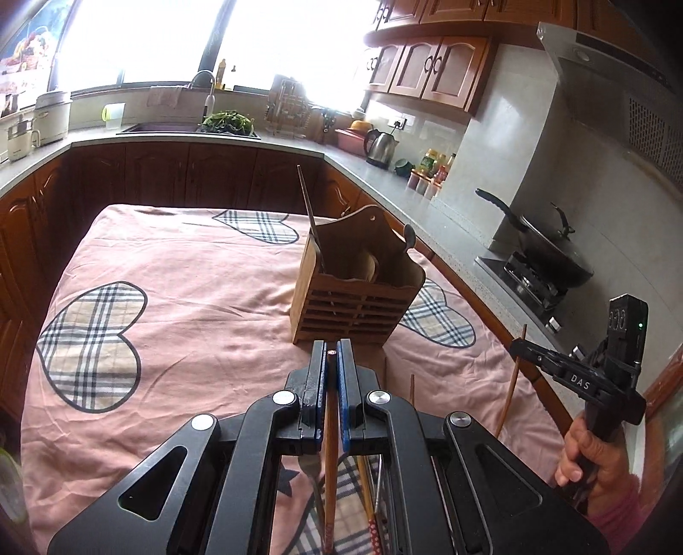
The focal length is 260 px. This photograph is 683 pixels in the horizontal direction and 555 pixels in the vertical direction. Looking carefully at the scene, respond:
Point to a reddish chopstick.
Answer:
[329, 448]

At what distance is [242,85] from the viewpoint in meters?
1.450

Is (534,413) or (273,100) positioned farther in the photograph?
(273,100)

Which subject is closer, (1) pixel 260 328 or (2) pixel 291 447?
(2) pixel 291 447

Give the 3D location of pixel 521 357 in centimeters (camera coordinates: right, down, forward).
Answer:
(20.2, 8.1, 21.3)

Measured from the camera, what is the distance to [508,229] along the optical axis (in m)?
0.816

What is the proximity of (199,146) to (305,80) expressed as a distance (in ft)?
3.030

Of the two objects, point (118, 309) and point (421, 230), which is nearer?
point (118, 309)

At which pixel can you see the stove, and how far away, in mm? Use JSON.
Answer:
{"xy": [527, 281], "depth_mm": 647}

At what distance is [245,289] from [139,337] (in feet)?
0.590

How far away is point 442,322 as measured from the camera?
47.4 cm

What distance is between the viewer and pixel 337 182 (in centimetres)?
120.6

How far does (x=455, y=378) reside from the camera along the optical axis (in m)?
0.370

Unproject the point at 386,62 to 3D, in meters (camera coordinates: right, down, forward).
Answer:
(0.360, -1.355, 1.192)

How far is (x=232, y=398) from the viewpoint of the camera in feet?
0.827

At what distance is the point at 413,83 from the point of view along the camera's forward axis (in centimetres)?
104.2

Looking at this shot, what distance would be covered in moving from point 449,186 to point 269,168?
35.28 inches

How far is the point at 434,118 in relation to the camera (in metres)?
1.288

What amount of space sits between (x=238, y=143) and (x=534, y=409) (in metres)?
1.474

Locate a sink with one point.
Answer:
(187, 127)

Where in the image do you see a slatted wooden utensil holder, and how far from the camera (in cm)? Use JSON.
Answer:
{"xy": [354, 294], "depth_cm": 31.1}

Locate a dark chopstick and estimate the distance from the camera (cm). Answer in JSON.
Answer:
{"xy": [310, 213], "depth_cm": 31.0}
